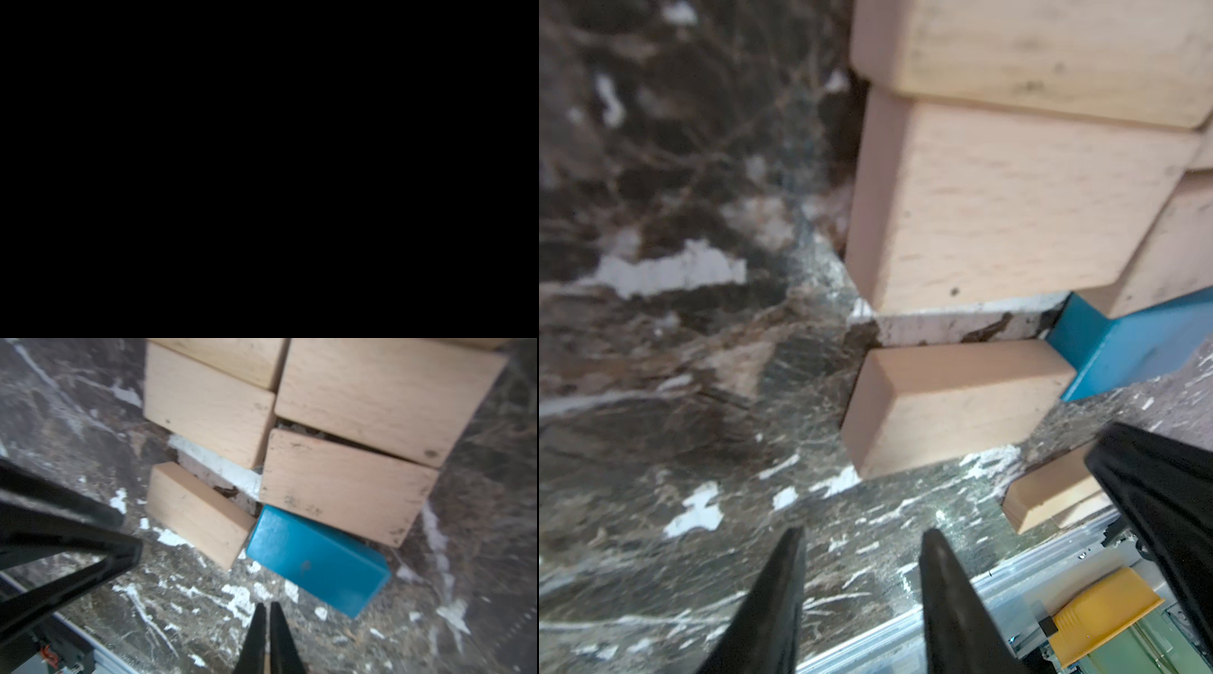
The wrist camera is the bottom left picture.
### Sighting down the gripper, is the teal rectangular block @ (316, 561) within 5 cm of that line?
Yes.

### Sighting down the gripper, is the narrower tan block @ (197, 512) within 2 cm of that line?
No.

### Sighting down the gripper, is the wide tan block @ (345, 486) within 4 cm of that line?
No.

